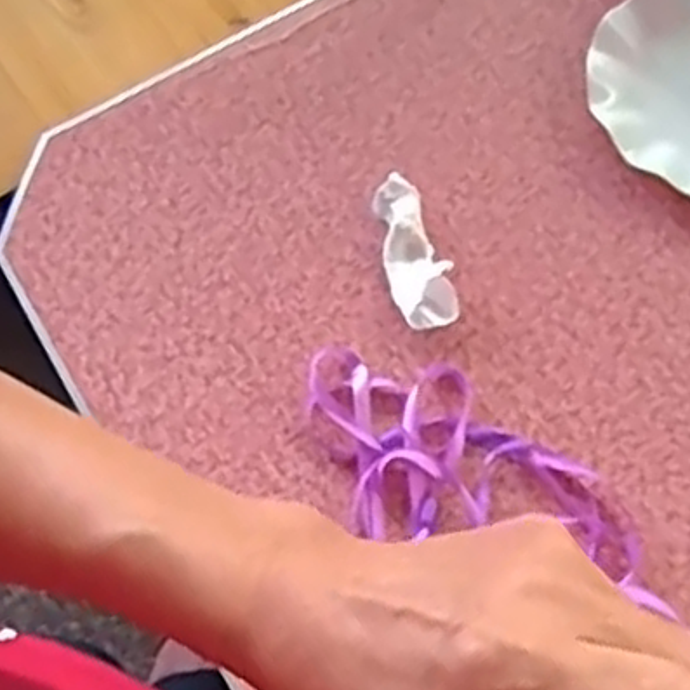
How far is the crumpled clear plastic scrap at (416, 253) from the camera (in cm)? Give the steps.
Edge pixels: (392, 171), (437, 330)
Physical size ≈ 11.2 cm
Apparent size = √((437 − 392)² + (330 − 171)²) = 165 px
Focal length ≈ 1090 px
Depth = focal length × physical size ÷ apparent size = 1090 × 11.2 ÷ 165 = 74.0 cm
